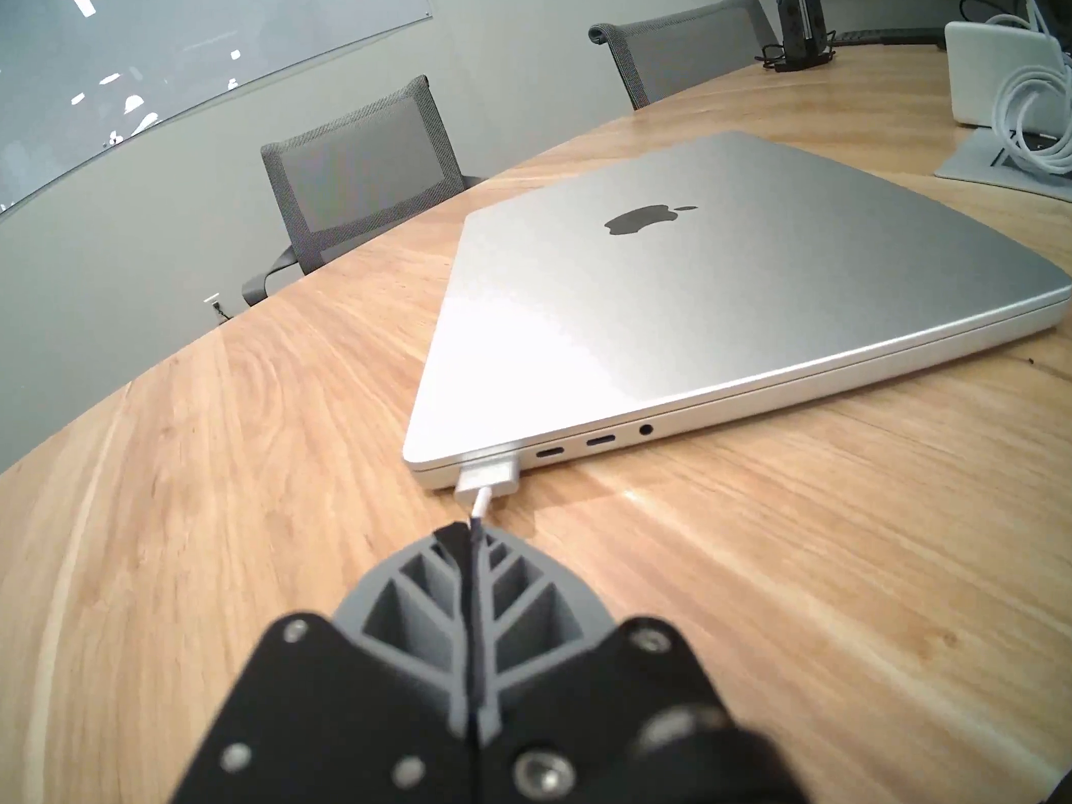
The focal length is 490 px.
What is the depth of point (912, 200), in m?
0.177
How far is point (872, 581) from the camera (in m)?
0.090
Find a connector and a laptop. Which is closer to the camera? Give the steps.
Connector: at (501, 472), depth ≈ 14.4 cm
Laptop: at (732, 275), depth ≈ 17.8 cm
Compare the depths: 14.4 < 17.8
Closer to the camera: connector
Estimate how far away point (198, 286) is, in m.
1.995
